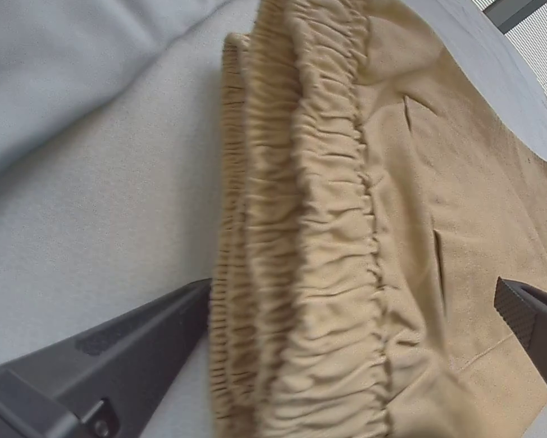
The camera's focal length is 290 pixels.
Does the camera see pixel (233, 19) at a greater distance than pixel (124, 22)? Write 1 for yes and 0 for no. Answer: 1
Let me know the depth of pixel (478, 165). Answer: 15.1 centimeters
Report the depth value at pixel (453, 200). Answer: 11.9 centimeters
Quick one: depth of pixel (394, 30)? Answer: 8.7 centimeters
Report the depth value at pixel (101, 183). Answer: 8.7 centimeters
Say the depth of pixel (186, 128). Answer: 10.4 centimeters
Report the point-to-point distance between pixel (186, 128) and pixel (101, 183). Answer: 3.5 centimeters
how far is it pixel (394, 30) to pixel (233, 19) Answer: 8.5 centimeters
